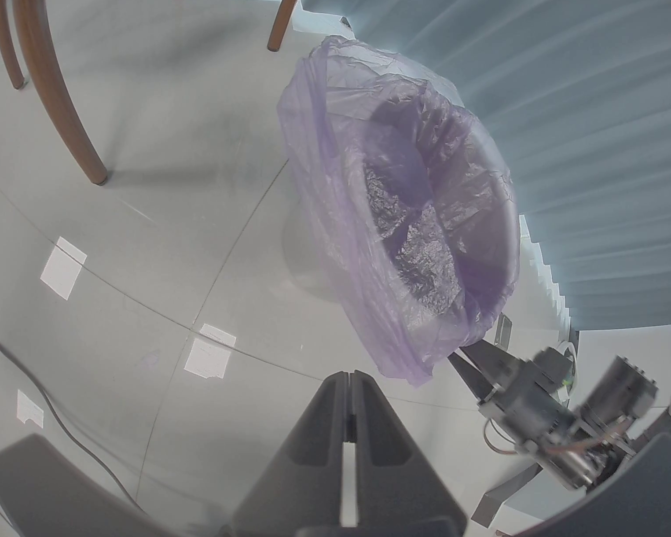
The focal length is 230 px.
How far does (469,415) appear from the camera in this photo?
0.547m

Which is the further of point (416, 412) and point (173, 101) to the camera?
point (416, 412)

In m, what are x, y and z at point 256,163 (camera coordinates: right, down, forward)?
(-0.130, -0.170, 0.343)

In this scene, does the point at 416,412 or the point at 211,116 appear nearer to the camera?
the point at 211,116

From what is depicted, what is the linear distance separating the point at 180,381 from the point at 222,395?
0.208ft

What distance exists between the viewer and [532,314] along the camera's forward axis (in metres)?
0.831

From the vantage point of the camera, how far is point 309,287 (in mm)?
367

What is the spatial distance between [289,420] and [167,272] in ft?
0.946

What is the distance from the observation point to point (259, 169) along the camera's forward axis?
1.132 feet

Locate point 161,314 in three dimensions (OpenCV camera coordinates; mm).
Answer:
(-236, 63, 264)

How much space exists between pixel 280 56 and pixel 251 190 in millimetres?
341

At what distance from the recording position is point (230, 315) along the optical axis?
30.8 cm

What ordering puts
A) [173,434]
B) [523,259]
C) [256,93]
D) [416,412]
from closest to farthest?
1. [173,434]
2. [256,93]
3. [416,412]
4. [523,259]

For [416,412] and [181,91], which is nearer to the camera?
[181,91]

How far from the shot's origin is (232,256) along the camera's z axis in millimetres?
317

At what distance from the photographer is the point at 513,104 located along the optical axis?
42.2cm

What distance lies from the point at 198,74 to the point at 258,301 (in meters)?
0.424

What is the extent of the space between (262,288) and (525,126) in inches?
33.85

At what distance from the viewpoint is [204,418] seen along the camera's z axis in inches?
10.63

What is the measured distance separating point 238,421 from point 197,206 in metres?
0.324

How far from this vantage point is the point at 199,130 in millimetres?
301

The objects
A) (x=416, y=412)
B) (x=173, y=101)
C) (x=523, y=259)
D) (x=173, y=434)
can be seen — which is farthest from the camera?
(x=523, y=259)

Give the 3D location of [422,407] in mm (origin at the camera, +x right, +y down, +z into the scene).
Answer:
(197, 323, 458)
